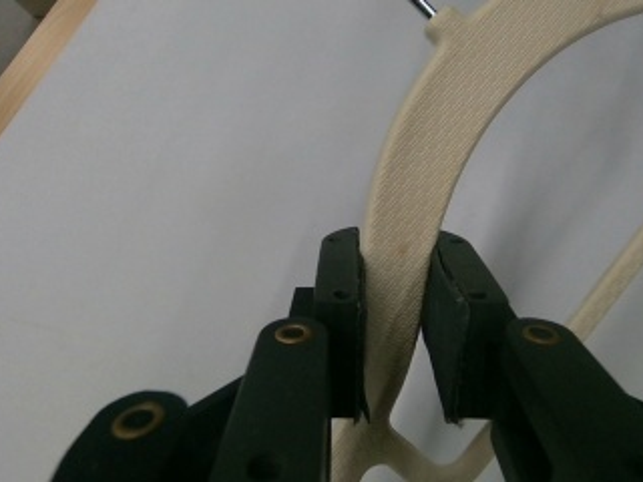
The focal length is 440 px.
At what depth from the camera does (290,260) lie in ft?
0.59

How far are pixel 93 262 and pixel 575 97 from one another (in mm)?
230

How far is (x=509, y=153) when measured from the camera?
0.539 feet

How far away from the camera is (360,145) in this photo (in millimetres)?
191

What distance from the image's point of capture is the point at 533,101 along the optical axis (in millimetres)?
169

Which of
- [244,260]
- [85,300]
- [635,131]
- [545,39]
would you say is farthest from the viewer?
[85,300]

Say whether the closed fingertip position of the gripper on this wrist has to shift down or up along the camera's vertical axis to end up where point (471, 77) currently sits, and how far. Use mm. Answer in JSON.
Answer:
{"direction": "up", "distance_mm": 36}

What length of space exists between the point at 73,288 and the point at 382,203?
196 mm

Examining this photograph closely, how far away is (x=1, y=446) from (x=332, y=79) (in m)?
0.22

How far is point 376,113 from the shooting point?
0.638 ft

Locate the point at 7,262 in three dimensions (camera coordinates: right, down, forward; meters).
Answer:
(-0.170, 0.011, 0.245)

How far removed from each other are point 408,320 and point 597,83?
143mm

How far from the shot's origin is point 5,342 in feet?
0.73

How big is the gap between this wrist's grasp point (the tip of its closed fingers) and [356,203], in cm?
7.1

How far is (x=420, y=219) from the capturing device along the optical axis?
0.08m

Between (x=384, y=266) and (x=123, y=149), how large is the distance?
0.699 ft

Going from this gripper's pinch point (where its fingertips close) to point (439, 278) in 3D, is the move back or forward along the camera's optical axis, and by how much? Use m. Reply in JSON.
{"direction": "back", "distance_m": 0.034}

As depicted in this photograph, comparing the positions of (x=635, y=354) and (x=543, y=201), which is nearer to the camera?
(x=635, y=354)

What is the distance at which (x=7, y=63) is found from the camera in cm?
157.8

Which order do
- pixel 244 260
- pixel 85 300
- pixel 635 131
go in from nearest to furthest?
1. pixel 635 131
2. pixel 244 260
3. pixel 85 300

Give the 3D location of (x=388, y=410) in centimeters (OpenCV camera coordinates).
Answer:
(1.4, 3.6, 9.2)

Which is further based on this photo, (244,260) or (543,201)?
(244,260)

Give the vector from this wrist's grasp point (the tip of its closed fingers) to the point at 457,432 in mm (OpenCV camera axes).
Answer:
(22, 50, 13)

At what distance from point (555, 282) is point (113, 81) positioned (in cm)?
27.0

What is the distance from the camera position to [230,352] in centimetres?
17.5

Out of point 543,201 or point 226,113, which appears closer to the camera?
point 543,201

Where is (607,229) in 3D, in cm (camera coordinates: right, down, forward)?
(9.7, -0.4, 14.1)
